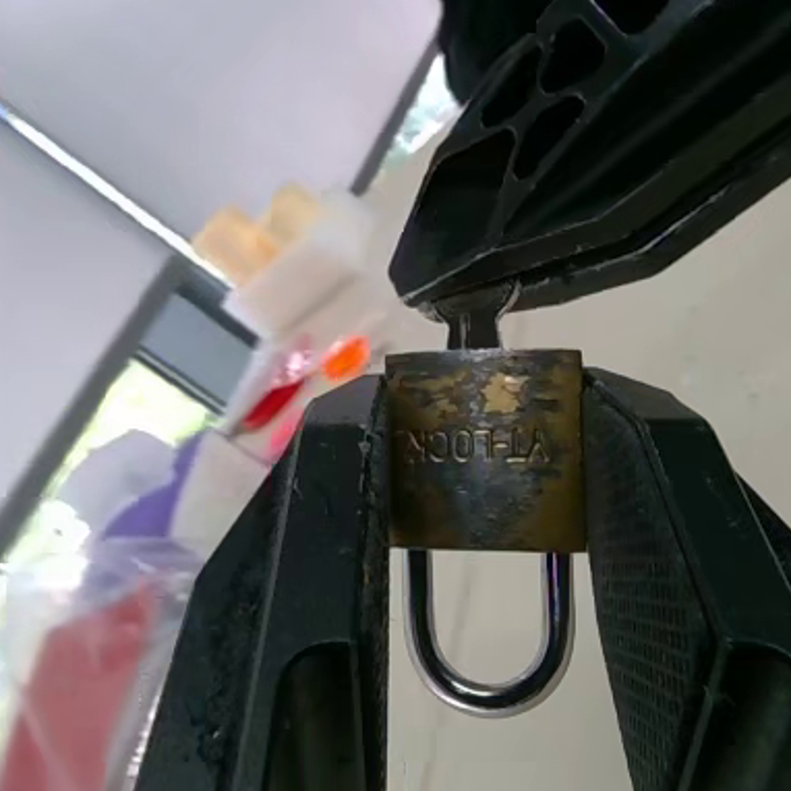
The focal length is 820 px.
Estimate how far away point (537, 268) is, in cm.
9.9
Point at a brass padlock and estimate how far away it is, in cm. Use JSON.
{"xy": [483, 419], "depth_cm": 9.5}
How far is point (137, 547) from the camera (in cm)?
38.9
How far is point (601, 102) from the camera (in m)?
0.081
